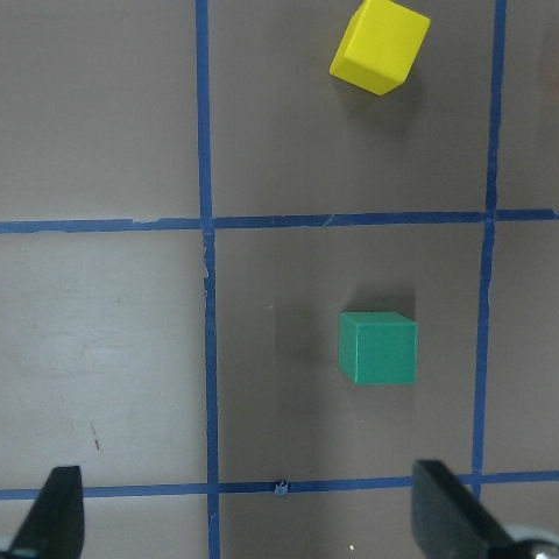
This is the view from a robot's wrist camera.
If the end effector wanted to touch the yellow block, how should it shift along each of its own axes? I need it in centimetres. Leave out the unit. Use signs: + is right and up and forward. -> [12.1, 21.1, 25.1]
